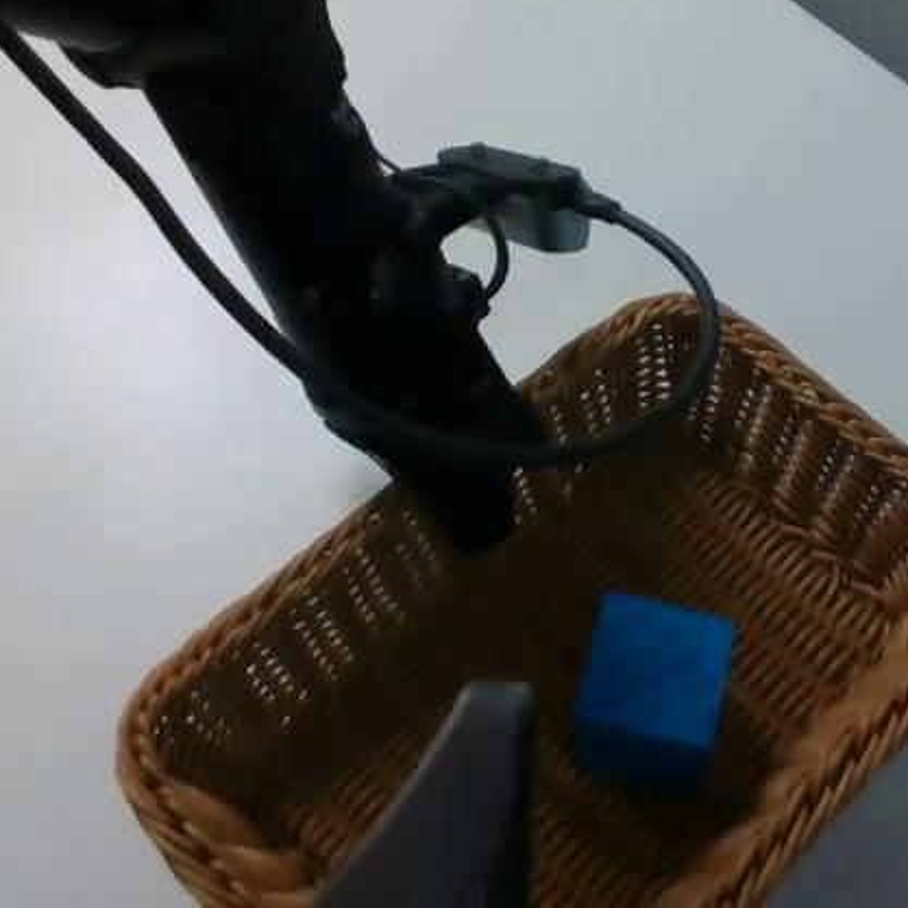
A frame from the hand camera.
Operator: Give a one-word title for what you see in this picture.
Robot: Basket
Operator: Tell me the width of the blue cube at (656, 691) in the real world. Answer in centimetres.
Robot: around 4.9 centimeters
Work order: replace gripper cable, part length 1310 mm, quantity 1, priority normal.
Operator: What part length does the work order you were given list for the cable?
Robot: 1310 mm
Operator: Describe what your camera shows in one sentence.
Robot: A black robot arm with a looping cable reaches over a brown wicker basket holding a blue block, on a white surface.
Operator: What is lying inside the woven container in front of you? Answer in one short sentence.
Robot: A blue block is lying inside the wicker basket.
